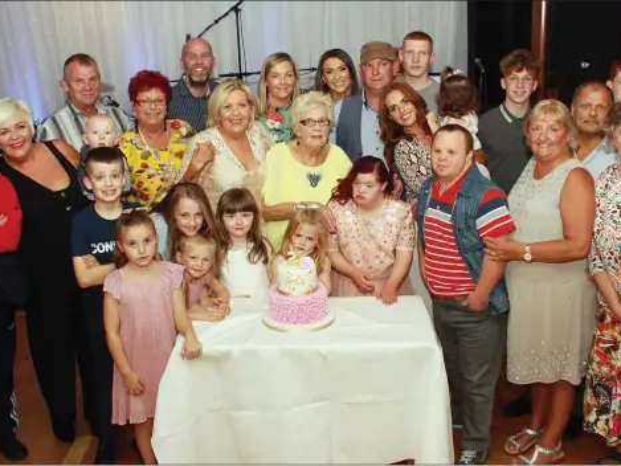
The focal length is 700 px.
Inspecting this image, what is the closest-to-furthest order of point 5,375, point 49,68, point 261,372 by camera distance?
point 261,372 → point 5,375 → point 49,68

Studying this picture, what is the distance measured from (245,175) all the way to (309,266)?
2.57 feet

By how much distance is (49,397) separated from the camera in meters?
3.06

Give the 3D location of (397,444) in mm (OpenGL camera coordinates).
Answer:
(301, -728, -2406)

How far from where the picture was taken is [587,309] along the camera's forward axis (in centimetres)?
263

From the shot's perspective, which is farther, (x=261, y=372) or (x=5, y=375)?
(x=5, y=375)

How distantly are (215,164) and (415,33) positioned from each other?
1.24 meters

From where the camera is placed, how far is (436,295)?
2.68m

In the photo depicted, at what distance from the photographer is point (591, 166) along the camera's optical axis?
2807 millimetres

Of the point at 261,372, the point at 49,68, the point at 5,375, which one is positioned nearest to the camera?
the point at 261,372

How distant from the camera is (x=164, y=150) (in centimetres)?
307

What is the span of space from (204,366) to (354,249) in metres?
0.80

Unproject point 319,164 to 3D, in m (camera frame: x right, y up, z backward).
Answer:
(0.04, 0.29, -2.96)

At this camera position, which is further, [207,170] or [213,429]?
[207,170]

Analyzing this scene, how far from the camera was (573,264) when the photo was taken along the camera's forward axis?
8.44 ft

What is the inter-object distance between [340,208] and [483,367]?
0.83 meters

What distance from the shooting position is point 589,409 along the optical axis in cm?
262

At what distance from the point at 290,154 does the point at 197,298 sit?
2.44 feet

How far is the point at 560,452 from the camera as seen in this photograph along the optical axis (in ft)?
9.36

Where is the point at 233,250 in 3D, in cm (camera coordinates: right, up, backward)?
(-30, -7, -272)

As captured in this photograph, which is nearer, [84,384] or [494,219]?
[494,219]

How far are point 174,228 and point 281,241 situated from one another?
0.47 m

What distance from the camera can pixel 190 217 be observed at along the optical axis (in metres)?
2.64
